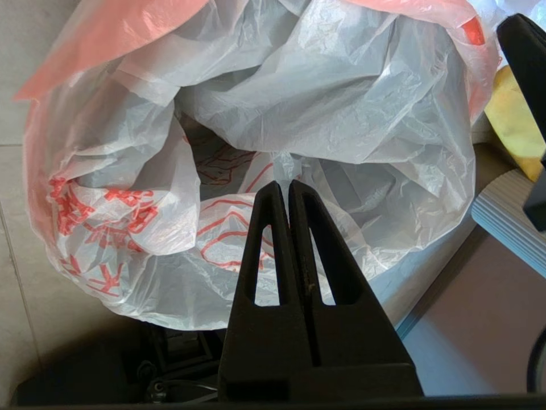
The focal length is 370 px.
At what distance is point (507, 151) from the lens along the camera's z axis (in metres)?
0.76

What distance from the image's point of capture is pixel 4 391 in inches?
24.04

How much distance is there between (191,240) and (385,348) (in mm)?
159

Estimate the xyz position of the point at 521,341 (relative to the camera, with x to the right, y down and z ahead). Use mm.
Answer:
(725, 399, 1101)

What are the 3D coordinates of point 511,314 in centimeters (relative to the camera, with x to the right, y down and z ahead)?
(70.2, 32.2, 111.0)

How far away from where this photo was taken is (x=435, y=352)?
1.34 meters

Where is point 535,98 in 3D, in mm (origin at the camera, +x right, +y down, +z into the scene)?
(127, -52, 185)

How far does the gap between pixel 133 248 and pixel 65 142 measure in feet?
0.24

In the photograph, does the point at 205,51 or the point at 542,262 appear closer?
the point at 205,51

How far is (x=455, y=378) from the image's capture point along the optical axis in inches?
50.74

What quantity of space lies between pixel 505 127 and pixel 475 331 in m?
0.81

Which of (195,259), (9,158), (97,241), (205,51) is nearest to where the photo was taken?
(205,51)

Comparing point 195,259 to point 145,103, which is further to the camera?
point 195,259

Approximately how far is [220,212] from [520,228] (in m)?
0.62

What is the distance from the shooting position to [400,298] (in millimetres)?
1214

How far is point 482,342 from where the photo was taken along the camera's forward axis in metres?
1.19

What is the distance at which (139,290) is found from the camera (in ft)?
0.69

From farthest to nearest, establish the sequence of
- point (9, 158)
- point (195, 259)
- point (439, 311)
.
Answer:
point (439, 311), point (9, 158), point (195, 259)

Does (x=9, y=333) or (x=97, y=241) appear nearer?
(x=97, y=241)

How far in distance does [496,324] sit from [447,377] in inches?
11.70

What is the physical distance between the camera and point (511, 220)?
2.183 ft

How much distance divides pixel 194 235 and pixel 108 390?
0.42 metres

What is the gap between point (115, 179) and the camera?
16.8 centimetres
